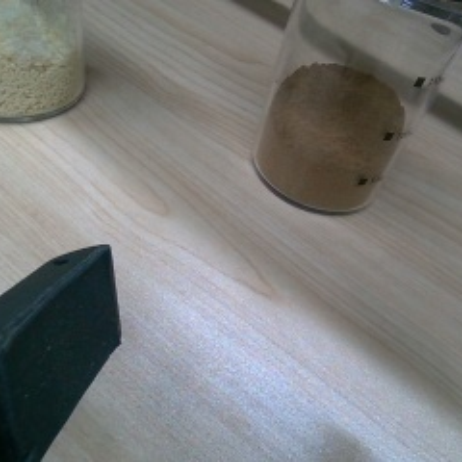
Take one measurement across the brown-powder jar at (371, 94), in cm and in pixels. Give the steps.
Real size ≈ 5.5 cm
Edge pixels: (281, 49), (421, 119)
Apparent size = √((421 - 281)² + (119 - 49)²) = 157 px
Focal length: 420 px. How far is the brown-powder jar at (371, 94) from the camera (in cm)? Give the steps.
Distance = focal length × real size / apparent size = 420 × 5.5 / 157 = 14.7 cm
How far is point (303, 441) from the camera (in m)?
0.110
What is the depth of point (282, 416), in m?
0.113
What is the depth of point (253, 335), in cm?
12.7
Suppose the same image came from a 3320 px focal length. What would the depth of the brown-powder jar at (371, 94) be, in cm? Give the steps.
Distance = focal length × real size / apparent size = 3320 × 5.5 / 157 = 116.3 cm
